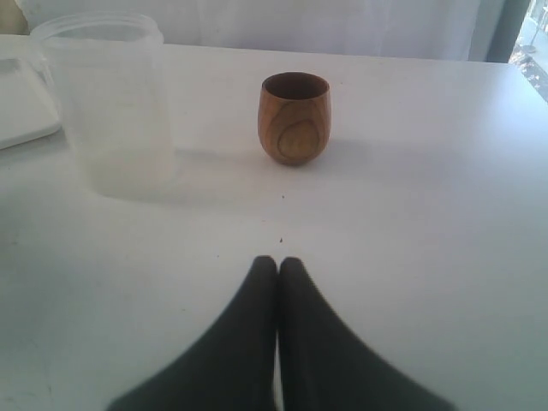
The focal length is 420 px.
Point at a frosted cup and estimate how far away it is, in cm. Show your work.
Position in the image: (101, 56)
Opposite edges: (61, 118), (163, 84)
Span in the image = √((163 - 61)² + (118 - 84)²) = 108 px
Real span ≈ 8.9 cm
Distance = focal length × real span / span in the image = 420 × 8.9 / 108 = 34.6 cm
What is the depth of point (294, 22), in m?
0.76
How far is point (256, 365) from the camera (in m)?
0.07
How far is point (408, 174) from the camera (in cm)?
46.3
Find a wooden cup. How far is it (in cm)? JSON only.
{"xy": [292, 133], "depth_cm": 43.1}
